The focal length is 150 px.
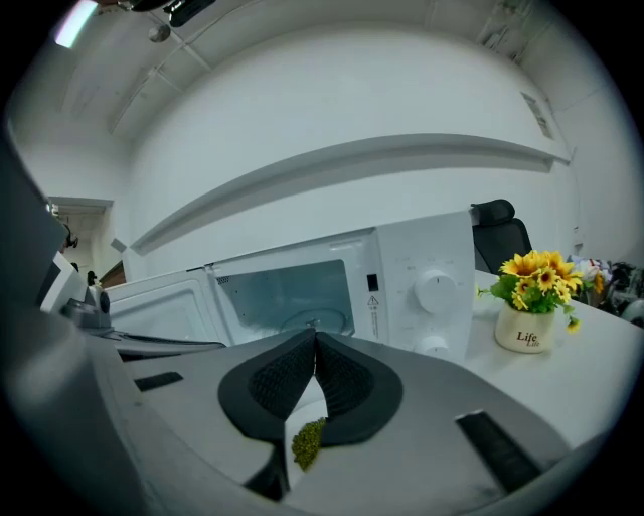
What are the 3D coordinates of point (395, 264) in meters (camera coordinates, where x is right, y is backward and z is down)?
(0.074, -0.140, 0.008)

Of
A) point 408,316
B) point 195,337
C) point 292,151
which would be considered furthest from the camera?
point 292,151

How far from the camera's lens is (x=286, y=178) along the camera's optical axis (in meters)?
0.89

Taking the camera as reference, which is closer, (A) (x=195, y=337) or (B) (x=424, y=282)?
(B) (x=424, y=282)

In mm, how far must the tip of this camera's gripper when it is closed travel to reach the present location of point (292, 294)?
453

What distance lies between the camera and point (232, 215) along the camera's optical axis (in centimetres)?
97.8

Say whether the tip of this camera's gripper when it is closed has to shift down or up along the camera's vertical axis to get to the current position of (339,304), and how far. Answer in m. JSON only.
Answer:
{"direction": "down", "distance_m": 0.095}

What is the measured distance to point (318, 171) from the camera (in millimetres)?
859

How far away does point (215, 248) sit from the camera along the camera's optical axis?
103.8 centimetres

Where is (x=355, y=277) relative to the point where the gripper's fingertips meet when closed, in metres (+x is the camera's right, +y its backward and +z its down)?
(0.052, -0.084, -0.026)

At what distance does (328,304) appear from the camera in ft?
1.53

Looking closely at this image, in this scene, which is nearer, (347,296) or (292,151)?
(347,296)

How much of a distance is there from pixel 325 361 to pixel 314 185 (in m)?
0.93

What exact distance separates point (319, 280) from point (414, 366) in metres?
0.45

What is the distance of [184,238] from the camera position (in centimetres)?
108.6

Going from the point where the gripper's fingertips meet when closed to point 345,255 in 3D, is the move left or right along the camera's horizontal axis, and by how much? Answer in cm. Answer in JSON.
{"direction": "right", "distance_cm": 3.9}

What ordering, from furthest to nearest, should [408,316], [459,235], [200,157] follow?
[200,157] > [408,316] > [459,235]

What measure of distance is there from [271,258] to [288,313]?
0.983 ft

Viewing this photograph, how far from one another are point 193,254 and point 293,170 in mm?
1082

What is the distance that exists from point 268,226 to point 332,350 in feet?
3.19

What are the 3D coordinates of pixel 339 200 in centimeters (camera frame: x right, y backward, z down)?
(11.3, -86.7, -33.5)

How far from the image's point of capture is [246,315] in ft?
1.23

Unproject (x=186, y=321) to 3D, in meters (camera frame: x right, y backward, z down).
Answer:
(-0.268, -0.231, 0.131)

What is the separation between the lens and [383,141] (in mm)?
680

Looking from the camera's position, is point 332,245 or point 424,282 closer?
point 424,282

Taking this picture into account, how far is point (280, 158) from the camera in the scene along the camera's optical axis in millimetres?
733

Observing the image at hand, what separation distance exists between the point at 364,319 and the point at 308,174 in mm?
907
